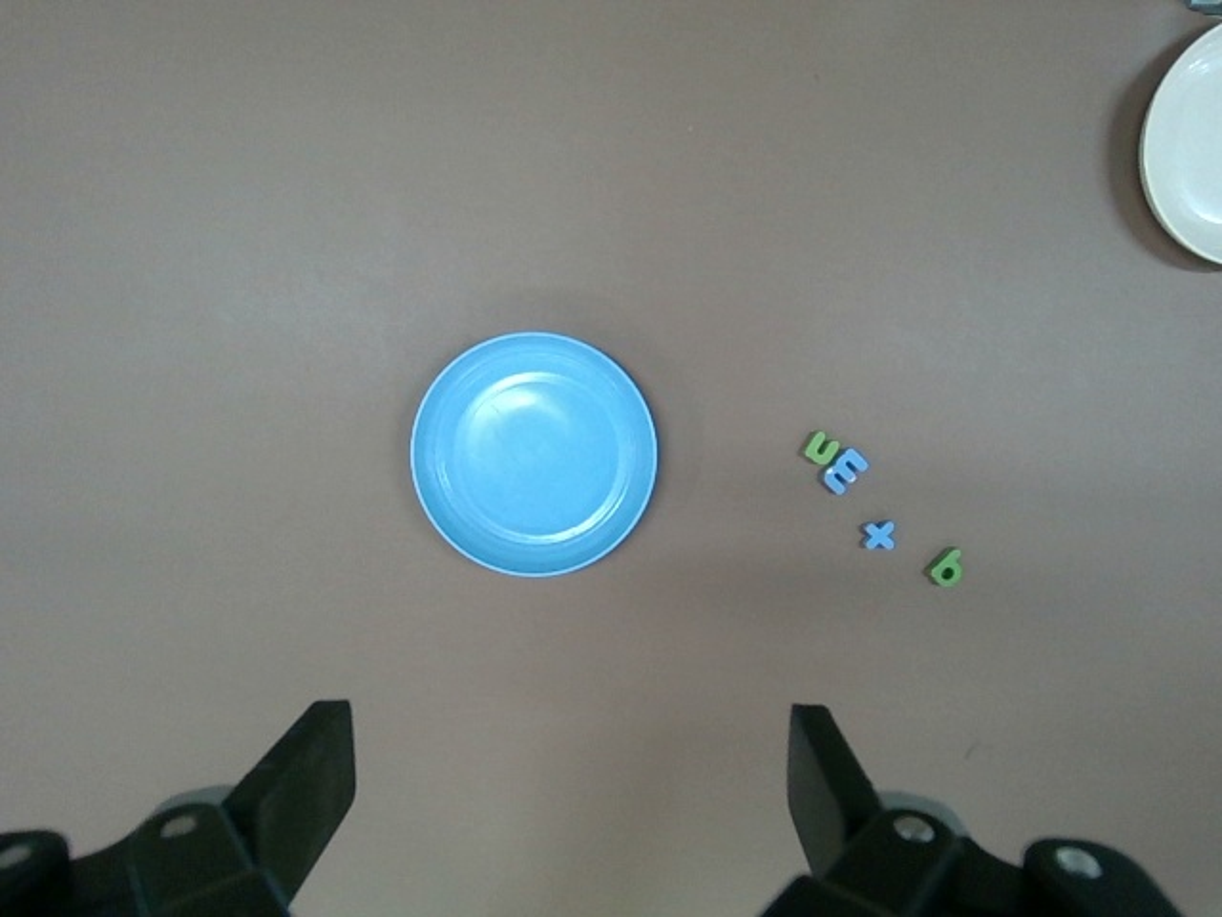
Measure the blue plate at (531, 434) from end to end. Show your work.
Physical size: about 19.8 cm
Opposite edges: (411, 454), (655, 454)
Size in the image = 655 - 411 = 244 px
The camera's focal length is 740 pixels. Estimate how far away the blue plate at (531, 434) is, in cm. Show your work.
Distance from the camera = focal length * physical size / size in the image = 740 * 19.8 / 244 = 60.0 cm
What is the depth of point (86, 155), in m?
0.58
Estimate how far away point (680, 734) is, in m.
0.66
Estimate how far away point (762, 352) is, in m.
0.62
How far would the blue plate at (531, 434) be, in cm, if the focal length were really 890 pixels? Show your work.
Distance from the camera = focal length * physical size / size in the image = 890 * 19.8 / 244 = 72.2 cm
